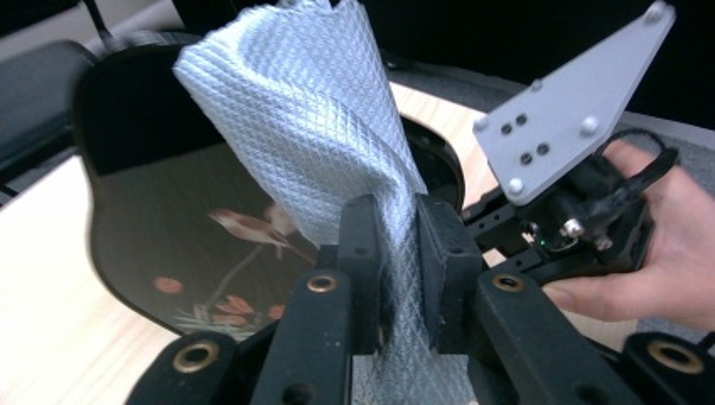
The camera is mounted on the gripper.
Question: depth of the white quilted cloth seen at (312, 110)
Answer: ~0.092 metres

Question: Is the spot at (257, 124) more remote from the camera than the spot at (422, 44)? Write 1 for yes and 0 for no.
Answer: 0

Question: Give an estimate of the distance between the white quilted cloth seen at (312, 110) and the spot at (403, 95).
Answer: ~0.409 metres

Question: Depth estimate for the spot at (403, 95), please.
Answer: ~0.478 metres

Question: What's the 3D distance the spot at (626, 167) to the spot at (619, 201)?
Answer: ~0.050 metres

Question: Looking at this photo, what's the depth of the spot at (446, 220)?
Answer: ~0.086 metres

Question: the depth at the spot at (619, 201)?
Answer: ~0.135 metres

